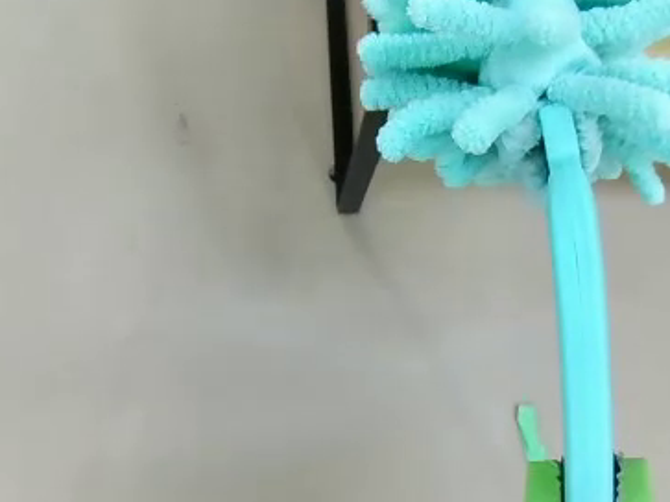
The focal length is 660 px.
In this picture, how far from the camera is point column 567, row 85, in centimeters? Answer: 13.9 cm
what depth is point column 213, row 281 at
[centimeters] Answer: 31.9 cm
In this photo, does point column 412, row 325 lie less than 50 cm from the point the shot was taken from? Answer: yes
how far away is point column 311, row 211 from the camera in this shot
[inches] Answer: 13.3 in
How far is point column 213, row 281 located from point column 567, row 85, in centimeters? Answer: 21.8 cm
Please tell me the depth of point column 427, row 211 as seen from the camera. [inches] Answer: 13.8 in
